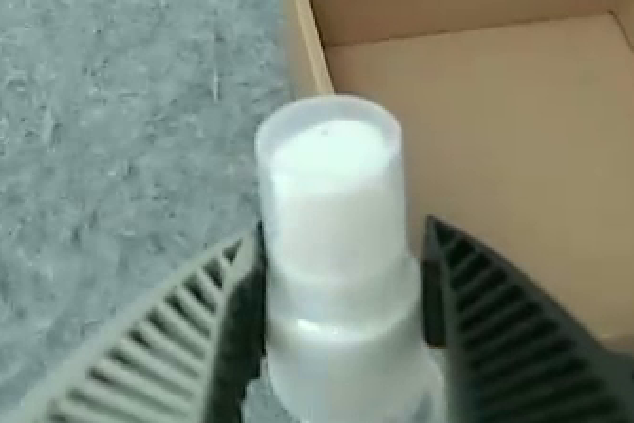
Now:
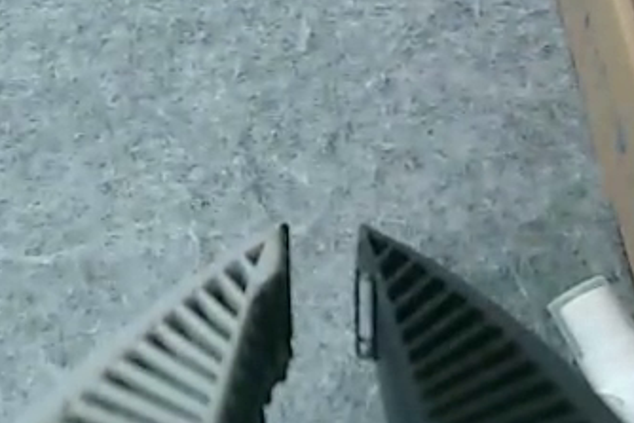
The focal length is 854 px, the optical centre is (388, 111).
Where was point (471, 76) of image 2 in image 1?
[211, 158]
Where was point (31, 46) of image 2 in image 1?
out of view
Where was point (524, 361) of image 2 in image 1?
on the gripper
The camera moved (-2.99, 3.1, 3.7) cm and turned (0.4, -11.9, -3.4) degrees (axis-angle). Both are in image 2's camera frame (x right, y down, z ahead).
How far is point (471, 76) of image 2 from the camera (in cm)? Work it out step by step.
Match in image 1: (211, 158)
Lens distortion: small
Corrected for the turn = (211, 158) rotated by (-0.4, 11.9, 3.4) degrees = (388, 158)
Parallax in x = 388 - 471 = -83 px
Pixels from centre = 388 - 388 = 0 px
Depth = (focal length × move right - pixels from centre × move ahead) / parallax = (854 × (-2.99) - 0 × 3.7) / (-83) = (-2553.46 - 0) / (-83) = -2553.46 / (-83) = 30.8 cm
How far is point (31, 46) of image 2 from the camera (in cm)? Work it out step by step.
Match in image 1: out of view, so can't triangulate
Estimated depth ≈ 32.0 cm
